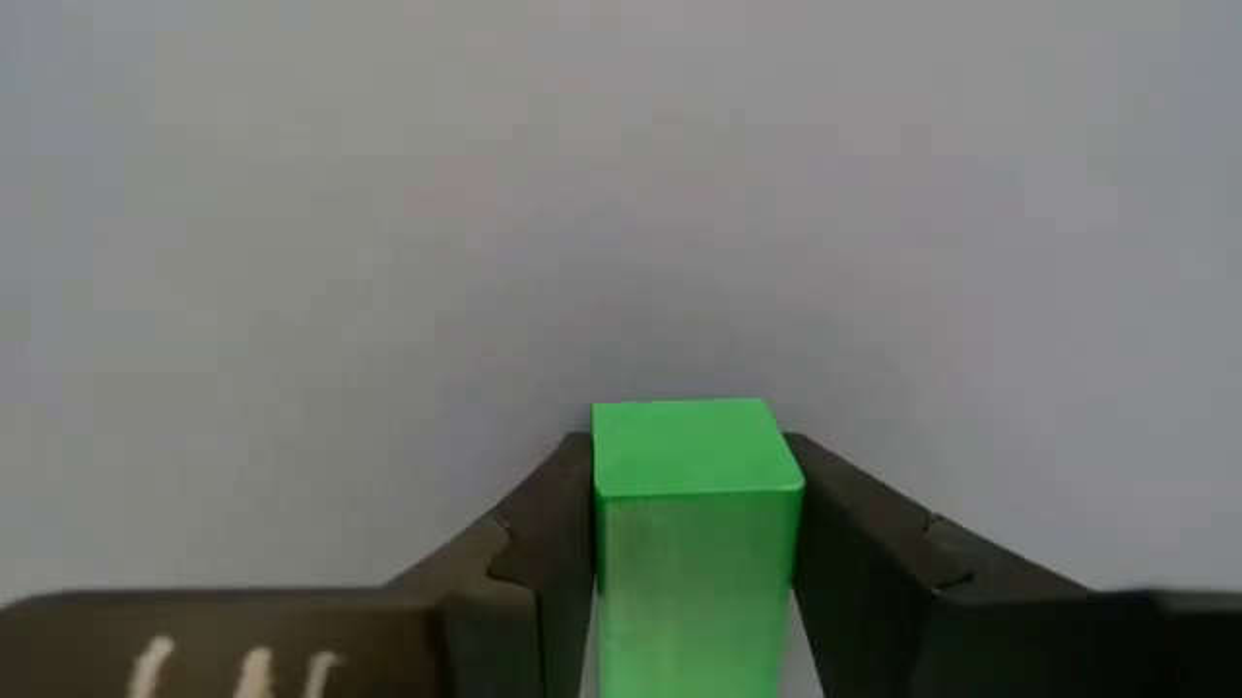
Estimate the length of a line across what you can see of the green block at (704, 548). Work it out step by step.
Real size ≈ 2.9 cm
Opposite edges: (598, 548), (794, 548)
Size in pixels = 794 - 598 = 196 px
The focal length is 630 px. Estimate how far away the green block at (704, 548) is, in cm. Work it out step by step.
Depth = focal length · real size / size in pixels = 630 · 2.9 / 196 = 9.3 cm
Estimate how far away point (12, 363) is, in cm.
10.2
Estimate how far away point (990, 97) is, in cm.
11.6
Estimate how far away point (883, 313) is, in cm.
11.5
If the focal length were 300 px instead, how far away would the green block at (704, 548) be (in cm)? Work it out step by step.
Depth = focal length · real size / size in pixels = 300 · 2.9 / 196 = 4.4 cm
